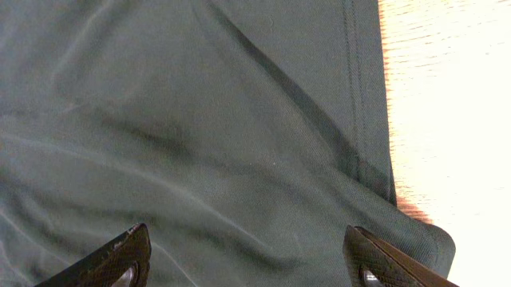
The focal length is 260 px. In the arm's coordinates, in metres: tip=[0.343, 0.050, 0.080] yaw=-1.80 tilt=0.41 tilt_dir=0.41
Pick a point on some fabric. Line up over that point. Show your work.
Fabric: at (194, 108)
Spot straight below the gripper: (285, 179)
Gap right in the image: about -0.070 m
Gap up in the image: about 0.049 m
Image right, in the arm's axes = (cos(yaw), sin(yaw)) = (cos(-1.80), sin(-1.80)) = (-0.227, -0.974)
Image up, in the arm's axes = (-sin(yaw), cos(yaw)) = (0.974, -0.227)
Move = gap right * image right + gap up * image up = -0.070 * (-0.227, -0.974) + 0.049 * (0.974, -0.227) = (0.064, 0.057) m
New position = tip + move = (0.343, 0.050) + (0.064, 0.057) = (0.407, 0.107) m
Length of the move = sqrt(0.064^2 + 0.057^2) = 0.086 m
Lined up to begin with (within 0.02 m)? 0.086 >= 0.02, so no
